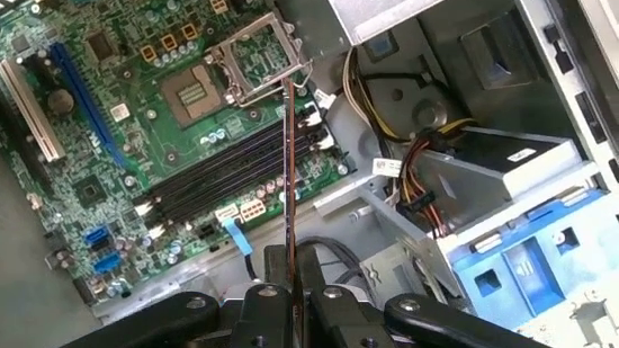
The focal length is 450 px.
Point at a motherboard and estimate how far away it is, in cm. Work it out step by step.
Pixel: (127, 96)
Edge pixels: (18, 177), (298, 41)
Apparent size = √((298 − 18)² + (177 − 41)²) = 311 px
Physical size ≈ 25.0 cm
Distance = focal length × physical size ÷ apparent size = 450 × 25.0 ÷ 311 = 36.2 cm
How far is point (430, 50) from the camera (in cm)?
37.1
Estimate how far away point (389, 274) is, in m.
0.327
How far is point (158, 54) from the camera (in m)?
0.356
